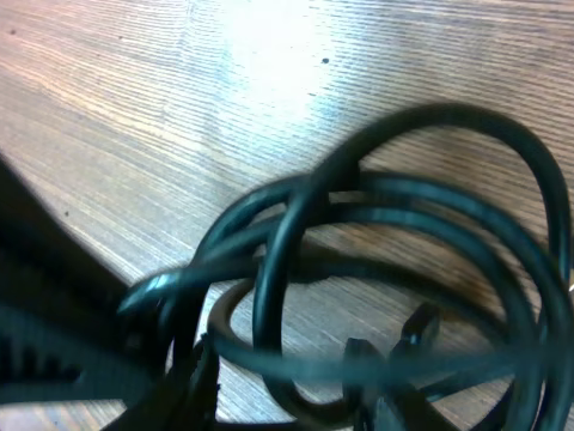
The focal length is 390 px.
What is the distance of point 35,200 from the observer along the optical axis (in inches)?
3.45

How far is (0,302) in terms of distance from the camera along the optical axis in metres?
0.070

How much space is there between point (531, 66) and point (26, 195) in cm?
16.7

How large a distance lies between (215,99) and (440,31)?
0.123 metres

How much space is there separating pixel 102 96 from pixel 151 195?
3.60 inches

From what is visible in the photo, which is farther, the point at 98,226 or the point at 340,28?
the point at 98,226

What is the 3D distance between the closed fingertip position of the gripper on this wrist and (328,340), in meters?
0.098

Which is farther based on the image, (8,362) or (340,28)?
(340,28)

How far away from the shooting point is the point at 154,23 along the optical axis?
25.0cm

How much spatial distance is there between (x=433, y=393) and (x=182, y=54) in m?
0.226

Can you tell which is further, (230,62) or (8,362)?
(230,62)

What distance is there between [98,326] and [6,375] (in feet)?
0.080

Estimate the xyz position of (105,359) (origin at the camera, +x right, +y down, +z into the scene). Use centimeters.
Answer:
(-3.8, 3.0, 8.0)

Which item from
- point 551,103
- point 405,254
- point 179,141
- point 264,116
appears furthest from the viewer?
point 179,141

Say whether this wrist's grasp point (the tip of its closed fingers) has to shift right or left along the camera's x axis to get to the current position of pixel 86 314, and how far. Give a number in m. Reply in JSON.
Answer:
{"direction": "left", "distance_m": 0.041}

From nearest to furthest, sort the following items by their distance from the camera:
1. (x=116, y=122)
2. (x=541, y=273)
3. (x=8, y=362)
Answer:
(x=8, y=362) < (x=541, y=273) < (x=116, y=122)

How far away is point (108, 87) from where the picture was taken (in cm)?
27.8

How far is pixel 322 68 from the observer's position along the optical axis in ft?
0.614

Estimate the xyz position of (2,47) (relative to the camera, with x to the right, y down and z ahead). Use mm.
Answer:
(-270, -160, 365)

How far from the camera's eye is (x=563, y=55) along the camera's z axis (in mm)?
137

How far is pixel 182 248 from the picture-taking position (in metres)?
0.240

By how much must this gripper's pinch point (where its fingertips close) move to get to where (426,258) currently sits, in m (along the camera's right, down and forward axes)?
(0.059, -0.017, 0.068)

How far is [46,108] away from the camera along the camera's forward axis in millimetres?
324

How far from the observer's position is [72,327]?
0.250 feet

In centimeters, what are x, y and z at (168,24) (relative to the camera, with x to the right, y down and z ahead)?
(-7.5, -12.1, 24.4)

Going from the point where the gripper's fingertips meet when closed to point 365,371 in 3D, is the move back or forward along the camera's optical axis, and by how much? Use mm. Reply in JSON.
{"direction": "back", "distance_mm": 18}

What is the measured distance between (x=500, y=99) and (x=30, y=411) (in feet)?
1.426
